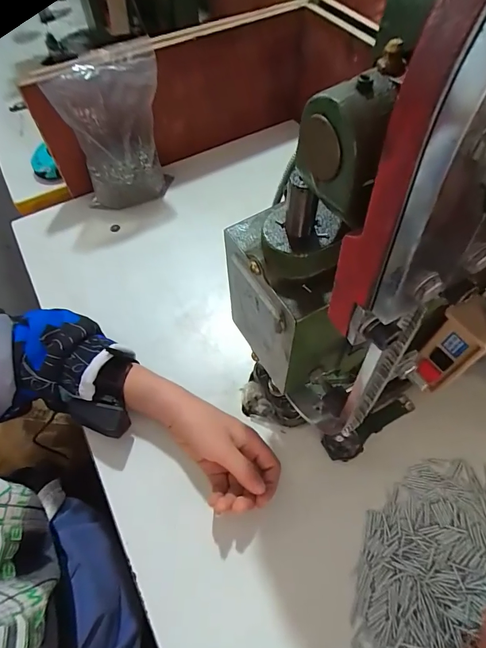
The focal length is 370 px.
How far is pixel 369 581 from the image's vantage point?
1.197 ft

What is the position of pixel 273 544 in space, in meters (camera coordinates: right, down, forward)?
(0.033, 0.242, 0.407)

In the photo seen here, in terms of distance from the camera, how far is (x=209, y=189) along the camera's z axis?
0.673 meters

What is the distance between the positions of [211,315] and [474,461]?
366 mm

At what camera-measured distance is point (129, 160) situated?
607 mm

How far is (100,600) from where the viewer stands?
418mm

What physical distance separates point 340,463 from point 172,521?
0.673 feet

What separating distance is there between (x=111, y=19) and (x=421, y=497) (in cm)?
115.9

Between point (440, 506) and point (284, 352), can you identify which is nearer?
point (284, 352)

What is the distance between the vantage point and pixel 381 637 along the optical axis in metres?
0.343

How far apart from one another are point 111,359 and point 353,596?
35.1 cm

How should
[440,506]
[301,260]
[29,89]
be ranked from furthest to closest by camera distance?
[29,89] → [440,506] → [301,260]

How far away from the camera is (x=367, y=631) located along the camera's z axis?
34.6 cm

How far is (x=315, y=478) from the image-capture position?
0.420m

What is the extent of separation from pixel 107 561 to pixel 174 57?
2.467 ft

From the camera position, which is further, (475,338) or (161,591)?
(161,591)

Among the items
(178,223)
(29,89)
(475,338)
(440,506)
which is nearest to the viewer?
(475,338)

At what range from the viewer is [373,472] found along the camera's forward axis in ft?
1.373

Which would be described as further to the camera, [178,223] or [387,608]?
[178,223]

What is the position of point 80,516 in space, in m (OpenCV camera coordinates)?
(-0.217, 0.257, 0.493)

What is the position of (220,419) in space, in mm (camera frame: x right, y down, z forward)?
(-24, 102, 395)

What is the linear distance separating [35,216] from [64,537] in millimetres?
507

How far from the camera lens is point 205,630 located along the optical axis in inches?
15.04
